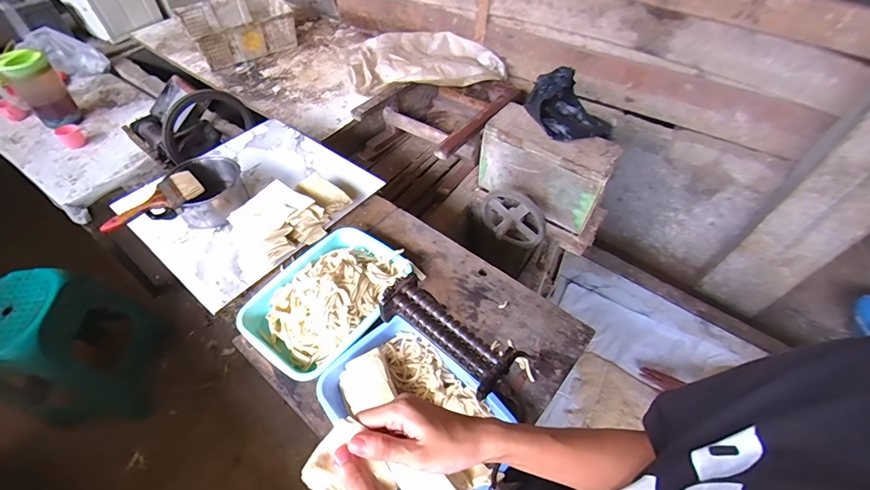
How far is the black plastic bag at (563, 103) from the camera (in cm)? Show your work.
Edge pixels: (560, 66), (609, 139)
Physical size ≈ 23.2 cm
Apparent size = √((609 − 560)² + (139 − 66)²) = 88 px
Focal length ≈ 400 px
Distance from the camera = focal length × physical size / apparent size = 400 × 23.2 / 88 = 105.5 cm
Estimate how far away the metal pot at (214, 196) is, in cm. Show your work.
Edge pixels: (147, 215), (239, 165)
Physical size ≈ 25.0 cm
Apparent size = √((239 − 147)² + (215 − 165)²) = 105 px
Distance from the camera = focal length × physical size / apparent size = 400 × 25.0 / 105 = 95.2 cm
